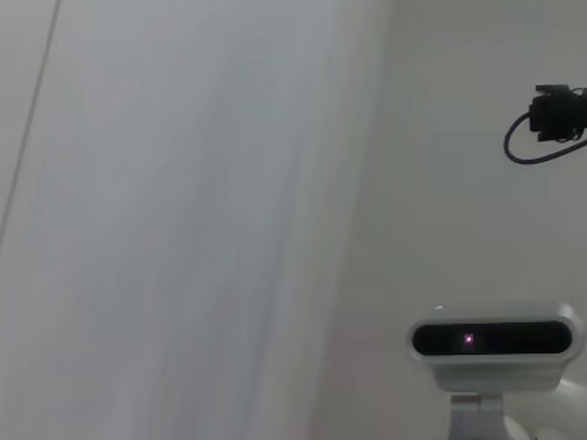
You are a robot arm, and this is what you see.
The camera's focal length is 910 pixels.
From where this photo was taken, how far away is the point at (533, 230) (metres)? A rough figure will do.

1.6 m

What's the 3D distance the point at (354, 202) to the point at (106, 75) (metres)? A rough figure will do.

0.9 m

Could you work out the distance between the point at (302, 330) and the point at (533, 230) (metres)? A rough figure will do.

0.5 m

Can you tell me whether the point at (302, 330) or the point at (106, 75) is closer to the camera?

The point at (106, 75)

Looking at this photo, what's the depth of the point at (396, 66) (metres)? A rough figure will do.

1.7 m

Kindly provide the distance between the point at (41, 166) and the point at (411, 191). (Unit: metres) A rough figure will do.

1.0 m

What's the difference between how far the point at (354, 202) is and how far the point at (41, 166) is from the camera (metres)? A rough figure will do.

1.0 m

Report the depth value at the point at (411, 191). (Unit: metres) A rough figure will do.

1.7 m

